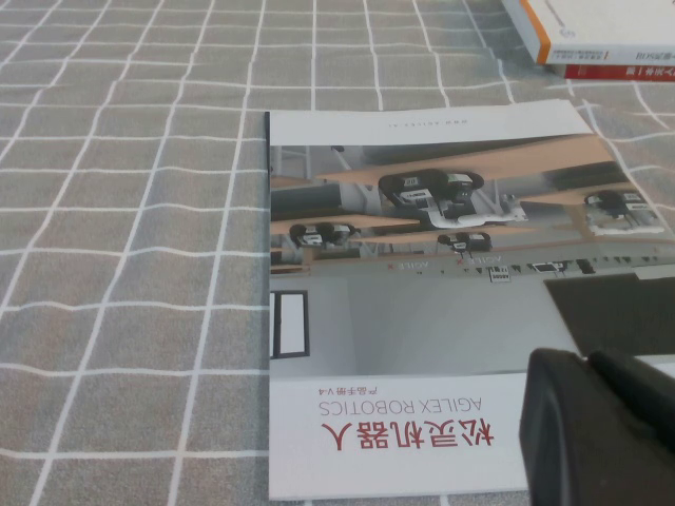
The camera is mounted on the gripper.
Pixel column 103, row 74 lies at a distance from the AgileX brochure at column 422, row 317 of about 34 cm.
From pixel column 218, row 175 to pixel column 567, row 172 it is 20 cm.
Seen from the camera, the AgileX brochure at column 422, row 317 lies at a depth of 28 cm.
The estimated distance from pixel column 439, row 329 to pixel column 199, row 90 is 28 cm.
